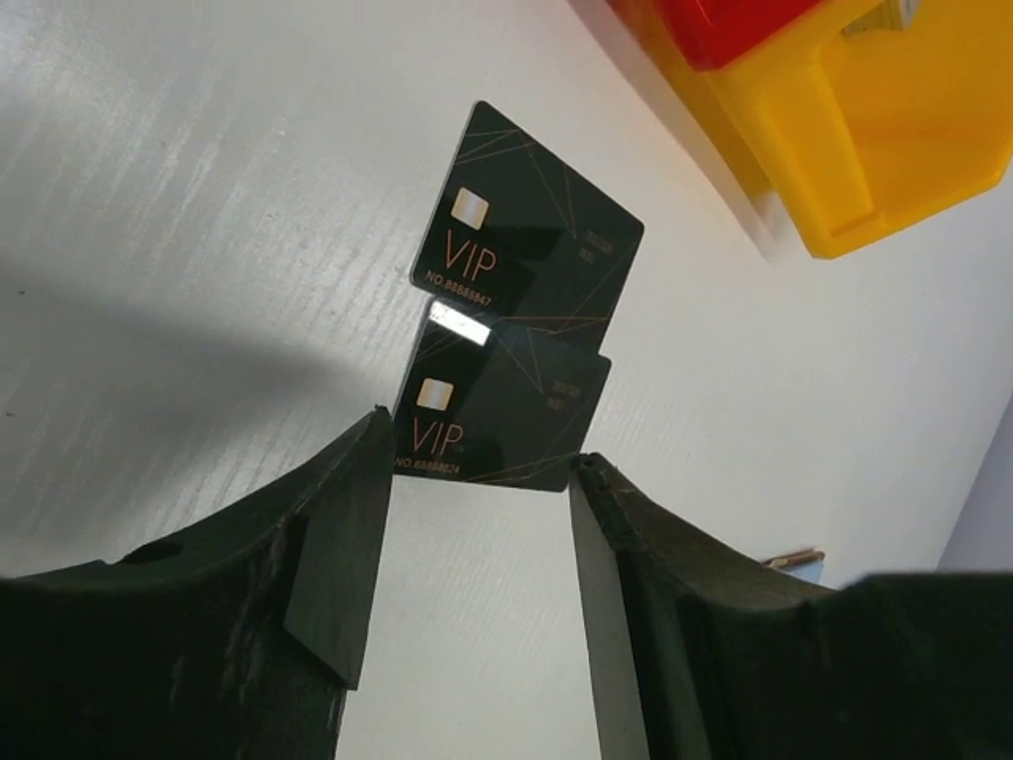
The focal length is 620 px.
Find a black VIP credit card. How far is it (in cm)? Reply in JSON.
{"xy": [529, 246], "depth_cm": 19.1}
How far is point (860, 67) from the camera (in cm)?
26.8
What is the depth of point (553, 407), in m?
0.218
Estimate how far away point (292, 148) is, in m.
0.138
